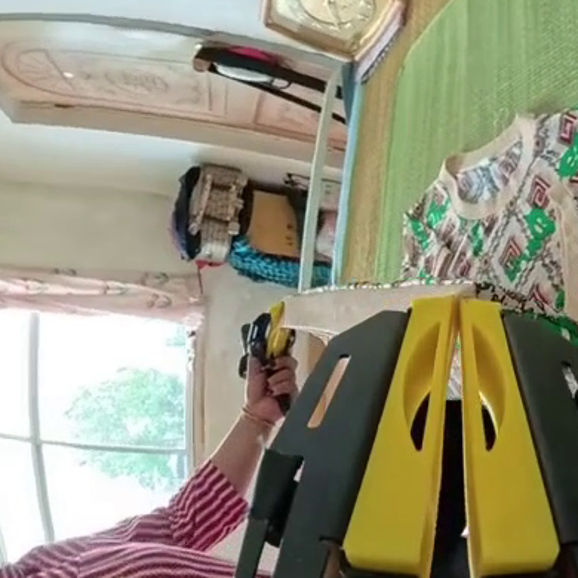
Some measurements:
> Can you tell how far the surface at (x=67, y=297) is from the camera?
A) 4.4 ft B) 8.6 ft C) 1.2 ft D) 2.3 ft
B
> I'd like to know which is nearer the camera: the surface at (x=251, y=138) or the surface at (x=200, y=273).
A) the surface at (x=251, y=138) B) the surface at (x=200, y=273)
A
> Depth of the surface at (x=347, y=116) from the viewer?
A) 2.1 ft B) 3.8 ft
B
